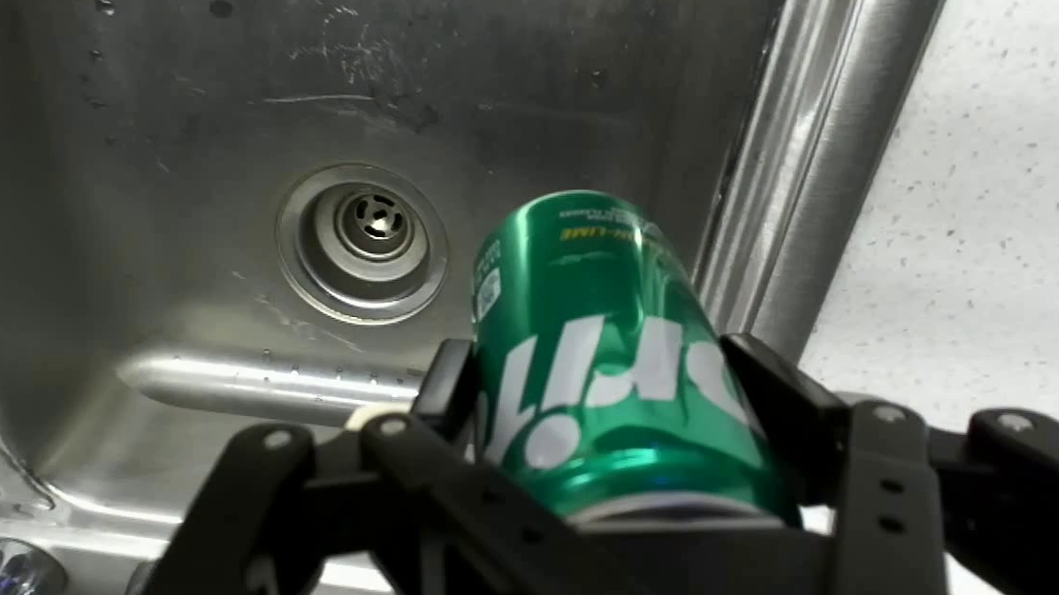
[request] With the gripper opened to 0.17m, will the round drain at pixel (360, 227) fit between the fingers? Write 1 for yes and 0 for no.
[reply] 1
[request] How far do you reckon the round drain at pixel (360, 227) is from the basin at pixel (199, 155) in metres? Tell me briefly.
[reply] Close to 0.11m.
